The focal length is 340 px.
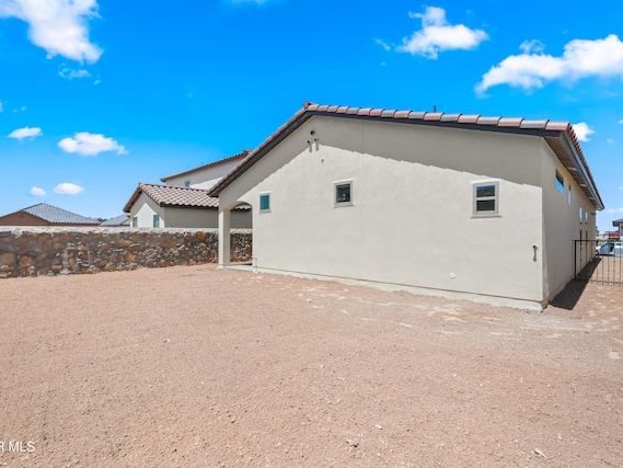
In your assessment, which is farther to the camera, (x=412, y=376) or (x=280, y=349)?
(x=280, y=349)

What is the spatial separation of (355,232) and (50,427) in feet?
27.4

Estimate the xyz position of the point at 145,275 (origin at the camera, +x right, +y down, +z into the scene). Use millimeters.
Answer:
(-5906, 1474, 12107)

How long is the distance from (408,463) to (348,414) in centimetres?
73

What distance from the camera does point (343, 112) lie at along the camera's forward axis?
10.2m

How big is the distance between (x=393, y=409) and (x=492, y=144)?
21.7ft

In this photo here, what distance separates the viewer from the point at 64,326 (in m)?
5.89

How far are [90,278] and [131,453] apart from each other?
1029 centimetres

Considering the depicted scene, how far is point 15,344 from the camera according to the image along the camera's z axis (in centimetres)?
492

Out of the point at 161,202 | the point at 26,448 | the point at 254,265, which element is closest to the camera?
the point at 26,448

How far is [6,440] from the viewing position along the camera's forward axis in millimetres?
2834

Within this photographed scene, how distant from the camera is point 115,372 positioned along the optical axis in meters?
4.06

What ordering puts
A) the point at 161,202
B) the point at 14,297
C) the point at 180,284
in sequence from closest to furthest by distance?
the point at 14,297
the point at 180,284
the point at 161,202

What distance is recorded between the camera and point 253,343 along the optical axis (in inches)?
201

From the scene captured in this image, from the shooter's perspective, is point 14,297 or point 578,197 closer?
point 14,297

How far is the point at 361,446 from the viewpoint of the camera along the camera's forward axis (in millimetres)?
2805

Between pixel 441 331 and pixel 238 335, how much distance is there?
11.3ft

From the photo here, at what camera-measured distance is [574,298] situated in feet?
29.5

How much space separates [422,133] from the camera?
875 centimetres

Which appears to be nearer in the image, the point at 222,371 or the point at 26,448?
the point at 26,448

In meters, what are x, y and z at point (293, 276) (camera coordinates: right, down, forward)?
(-0.63, 1.51, 12.17)

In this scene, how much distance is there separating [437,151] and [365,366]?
6.08 metres

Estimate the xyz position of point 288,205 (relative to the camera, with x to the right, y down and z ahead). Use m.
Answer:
(-0.83, -1.02, 12.29)
